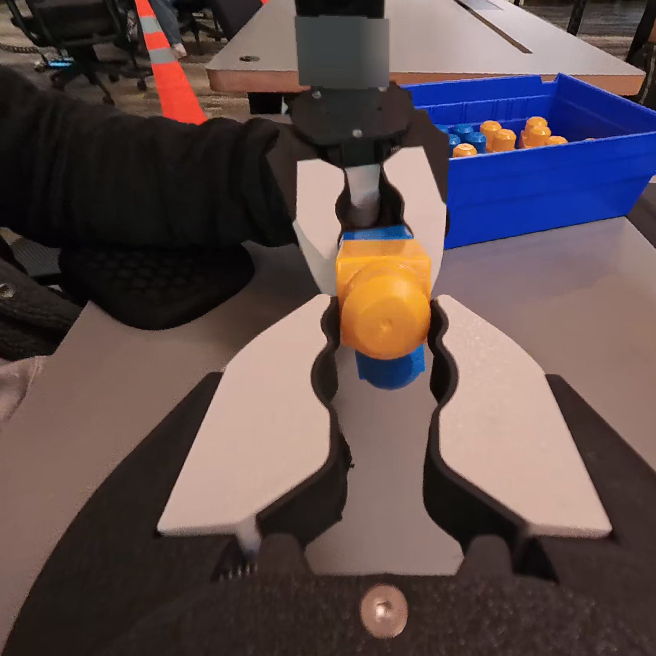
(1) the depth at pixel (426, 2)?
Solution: ~1210 mm
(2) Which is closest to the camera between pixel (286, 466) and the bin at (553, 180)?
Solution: pixel (286, 466)
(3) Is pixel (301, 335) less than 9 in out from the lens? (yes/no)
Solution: yes
